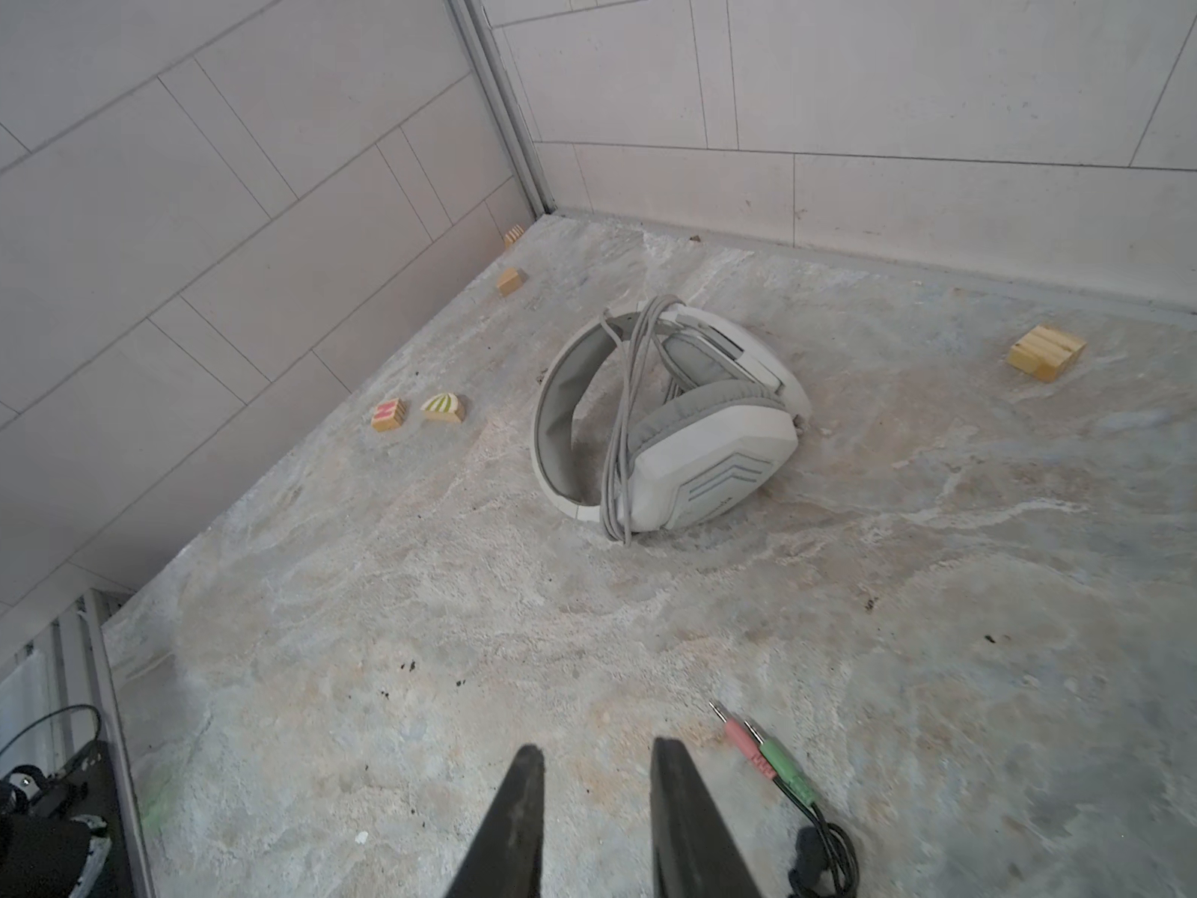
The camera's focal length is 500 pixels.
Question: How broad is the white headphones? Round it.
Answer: 7 inches

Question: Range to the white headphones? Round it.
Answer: 11 inches

